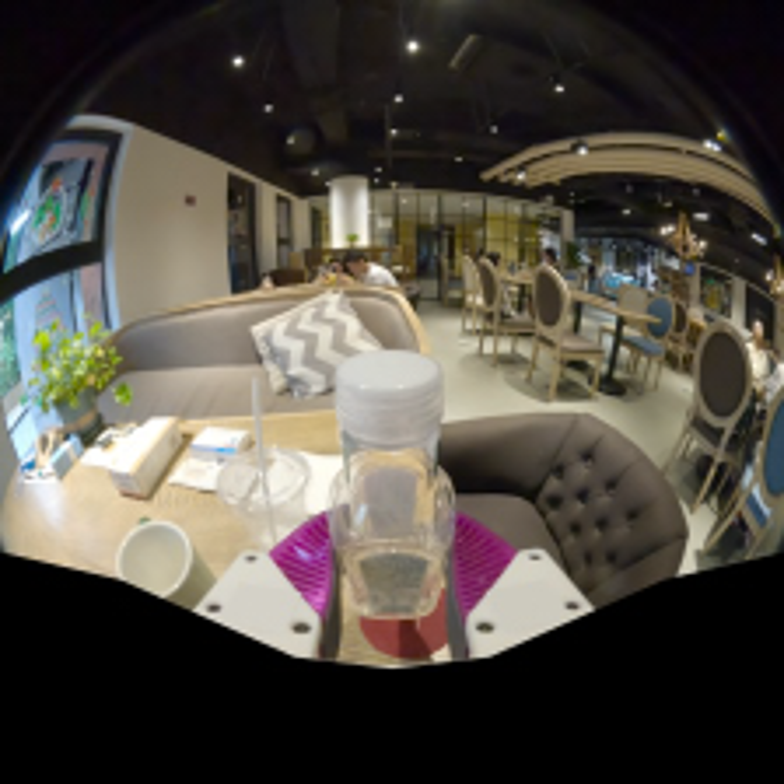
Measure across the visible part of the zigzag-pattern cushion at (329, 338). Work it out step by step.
Actual size: about 36.3 cm
Edges: (284, 373), (356, 318)
Size in pixels = sqrt((356 - 284)^2 + (373 - 318)^2) = 91 px
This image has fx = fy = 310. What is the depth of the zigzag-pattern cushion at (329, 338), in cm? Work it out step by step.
Distance from the camera = focal length * actual size / size in pixels = 310 * 36.3 / 91 = 123.7 cm
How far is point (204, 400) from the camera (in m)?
1.036
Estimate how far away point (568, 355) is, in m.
1.898
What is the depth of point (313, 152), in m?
3.825
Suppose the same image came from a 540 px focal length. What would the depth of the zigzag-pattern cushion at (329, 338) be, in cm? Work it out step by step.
Distance from the camera = focal length * actual size / size in pixels = 540 * 36.3 / 91 = 215.4 cm
